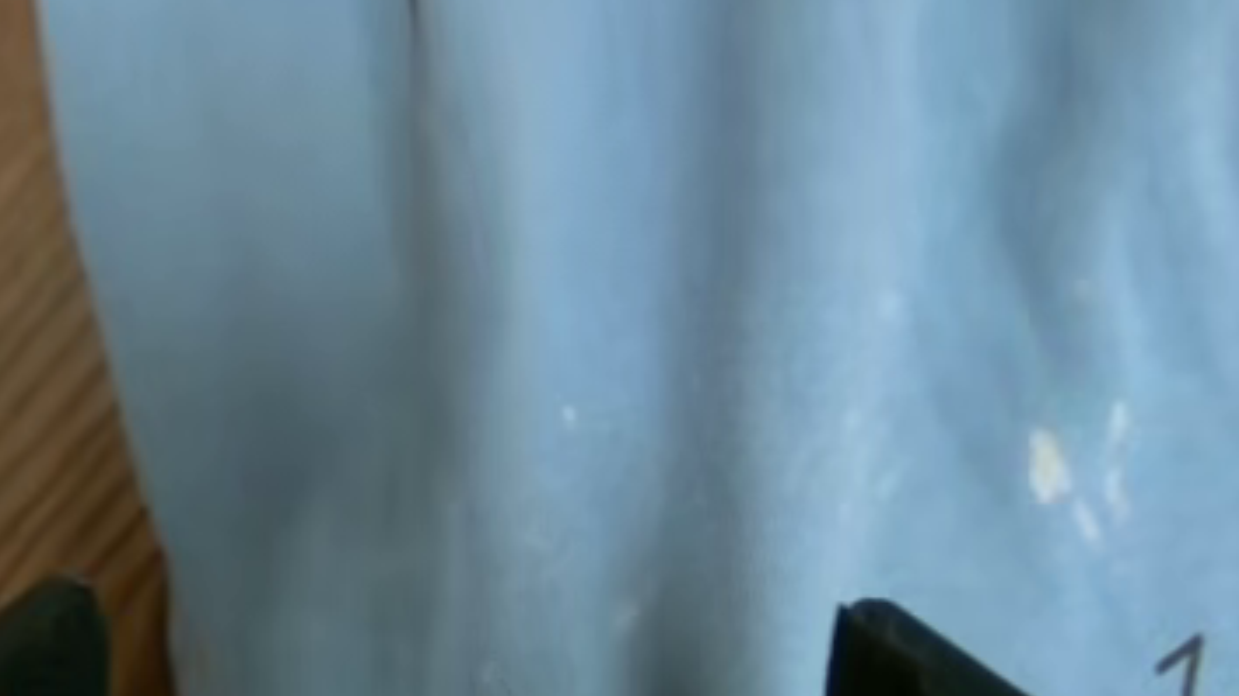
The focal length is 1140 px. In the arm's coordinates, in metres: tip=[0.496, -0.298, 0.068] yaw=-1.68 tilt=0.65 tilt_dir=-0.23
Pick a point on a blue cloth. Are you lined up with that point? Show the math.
Blue cloth: at (824, 43)
Spot straight below the gripper: (422, 566)
Offset right in the picture ~ 0.062 m
Offset up in the picture ~ 0.081 m
Picture right, in the arm's axes = (cos(yaw), sin(yaw)) = (cos(-1.68), sin(-1.68)) = (-0.109, -0.994)
Picture up, in the arm's axes = (-sin(yaw), cos(yaw)) = (0.994, -0.109)
Move = offset right * picture right + offset up * picture up = 0.062 * (-0.109, -0.994) + 0.081 * (0.994, -0.109) = (0.074, -0.070) m
New position = tip + move = (0.496, -0.298) + (0.074, -0.070) = (0.570, -0.368) m
Distance to move = sqrt(0.074**2 + (-0.070)**2) = 0.102 m
Lined up (within 0.02 m)? 0.102 >= 0.02, so no
